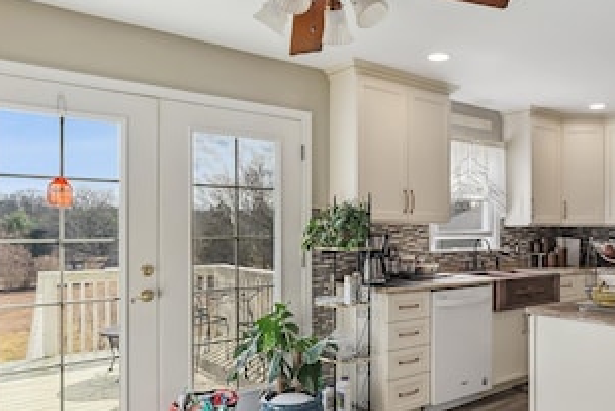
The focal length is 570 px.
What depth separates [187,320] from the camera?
352cm

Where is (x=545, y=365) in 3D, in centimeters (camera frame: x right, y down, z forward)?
(114, 77, 252)

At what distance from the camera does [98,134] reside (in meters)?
3.33

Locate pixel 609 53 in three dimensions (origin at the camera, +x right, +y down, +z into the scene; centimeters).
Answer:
(194, -98, 340)

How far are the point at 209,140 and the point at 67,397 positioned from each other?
1607mm

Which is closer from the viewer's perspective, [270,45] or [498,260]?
[270,45]

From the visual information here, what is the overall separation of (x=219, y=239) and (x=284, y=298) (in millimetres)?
596

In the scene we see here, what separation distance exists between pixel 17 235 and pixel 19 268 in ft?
0.53

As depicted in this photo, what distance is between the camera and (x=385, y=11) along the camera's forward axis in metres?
2.01

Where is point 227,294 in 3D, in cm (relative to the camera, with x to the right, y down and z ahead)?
(-47, 57, 368)

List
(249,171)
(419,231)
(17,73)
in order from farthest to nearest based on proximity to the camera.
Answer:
(419,231), (249,171), (17,73)

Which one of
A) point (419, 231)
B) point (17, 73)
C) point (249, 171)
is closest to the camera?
point (17, 73)

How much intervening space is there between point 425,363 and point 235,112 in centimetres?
208

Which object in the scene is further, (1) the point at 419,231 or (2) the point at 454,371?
(1) the point at 419,231

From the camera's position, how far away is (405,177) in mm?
4146

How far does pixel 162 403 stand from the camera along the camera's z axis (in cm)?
343

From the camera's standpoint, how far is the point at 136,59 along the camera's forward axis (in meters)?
3.46

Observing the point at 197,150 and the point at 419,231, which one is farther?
the point at 419,231

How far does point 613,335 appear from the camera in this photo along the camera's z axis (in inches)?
87.2

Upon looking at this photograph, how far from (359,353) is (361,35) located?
6.71 feet

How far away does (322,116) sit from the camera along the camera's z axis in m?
4.11

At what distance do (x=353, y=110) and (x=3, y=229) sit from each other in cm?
211

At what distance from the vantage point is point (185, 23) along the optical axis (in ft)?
11.0
